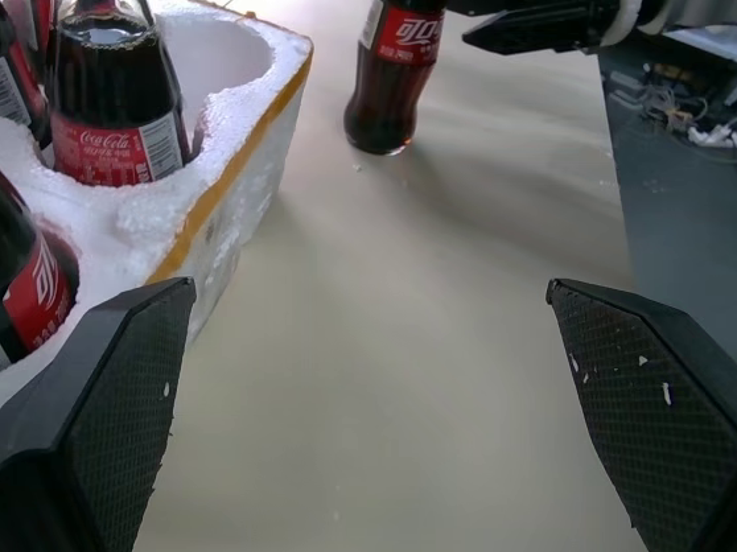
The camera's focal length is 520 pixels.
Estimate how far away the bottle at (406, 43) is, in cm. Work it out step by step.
True size: about 5.0 cm
Opposite edges: (363, 35), (438, 50)
Apparent size = sqrt((438 - 363)^2 + (50 - 35)^2) = 76 px
Depth = focal length * true size / apparent size = 520 * 5.0 / 76 = 34.2 cm
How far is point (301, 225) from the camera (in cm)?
32.5
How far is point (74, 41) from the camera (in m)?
0.17
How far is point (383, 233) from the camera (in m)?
0.33
